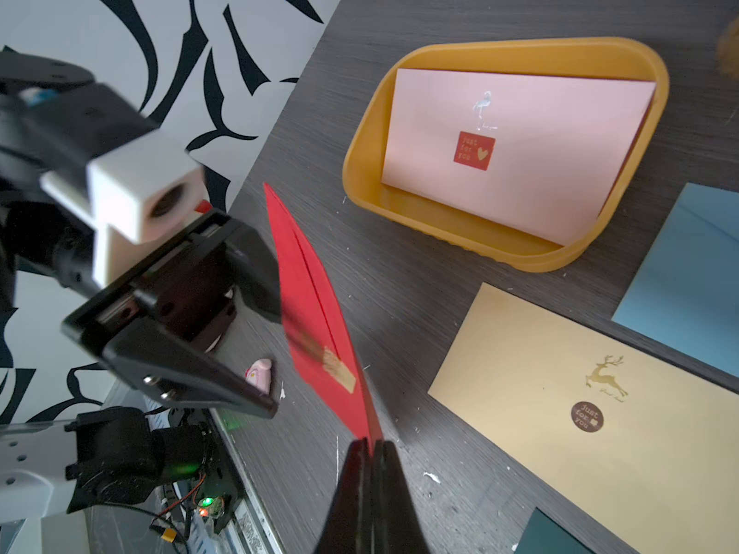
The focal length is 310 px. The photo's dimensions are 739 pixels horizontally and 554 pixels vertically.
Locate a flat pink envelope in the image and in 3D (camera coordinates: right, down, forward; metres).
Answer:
(552, 159), at (0.141, -0.085, 0.234)

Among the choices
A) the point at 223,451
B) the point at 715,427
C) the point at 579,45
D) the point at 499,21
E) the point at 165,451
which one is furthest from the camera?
the point at 223,451

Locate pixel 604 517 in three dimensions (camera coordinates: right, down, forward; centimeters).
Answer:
(15.8, 15.0, 20.1)

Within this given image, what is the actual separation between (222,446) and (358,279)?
291mm

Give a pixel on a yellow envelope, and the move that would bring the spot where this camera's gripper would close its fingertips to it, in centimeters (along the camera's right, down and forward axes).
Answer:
(575, 407), offset (14.9, 3.9, 12.9)

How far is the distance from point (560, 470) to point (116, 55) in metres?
0.711

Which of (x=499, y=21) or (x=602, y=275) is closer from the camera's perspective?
(x=602, y=275)

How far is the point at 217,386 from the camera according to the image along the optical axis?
15.7 cm

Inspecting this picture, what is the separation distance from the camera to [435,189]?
0.319 meters

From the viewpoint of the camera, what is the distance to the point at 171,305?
175 millimetres

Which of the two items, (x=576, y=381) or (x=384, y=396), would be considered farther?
(x=384, y=396)

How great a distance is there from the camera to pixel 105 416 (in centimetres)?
36.0

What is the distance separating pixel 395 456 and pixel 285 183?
19.37 inches

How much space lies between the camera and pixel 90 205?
0.125 meters

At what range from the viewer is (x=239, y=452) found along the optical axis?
16.53 inches

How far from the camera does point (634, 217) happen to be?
230 millimetres

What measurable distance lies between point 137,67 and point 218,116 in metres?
0.121

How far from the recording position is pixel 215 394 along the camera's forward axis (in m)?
0.160

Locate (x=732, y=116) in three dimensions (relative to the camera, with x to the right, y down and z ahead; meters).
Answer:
(0.259, -0.107, 0.211)
